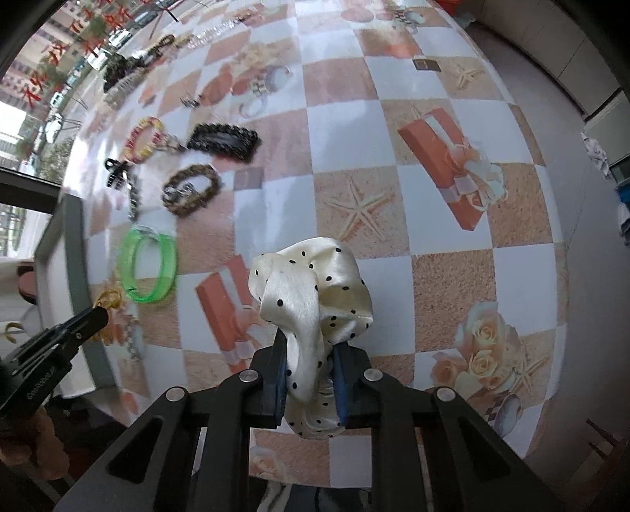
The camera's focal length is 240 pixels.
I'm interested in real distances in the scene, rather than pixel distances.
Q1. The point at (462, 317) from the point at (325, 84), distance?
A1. 22.2 centimeters

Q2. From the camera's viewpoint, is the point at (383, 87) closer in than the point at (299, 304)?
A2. no

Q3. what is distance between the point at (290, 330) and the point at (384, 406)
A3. 4.7 centimeters

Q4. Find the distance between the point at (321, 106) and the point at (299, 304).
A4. 17.2 centimeters

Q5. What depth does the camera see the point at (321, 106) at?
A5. 17.1 centimeters

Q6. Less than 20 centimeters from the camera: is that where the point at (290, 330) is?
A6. yes

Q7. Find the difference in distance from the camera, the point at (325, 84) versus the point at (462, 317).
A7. 3.2 centimeters

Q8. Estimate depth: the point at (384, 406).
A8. 6.0 centimeters

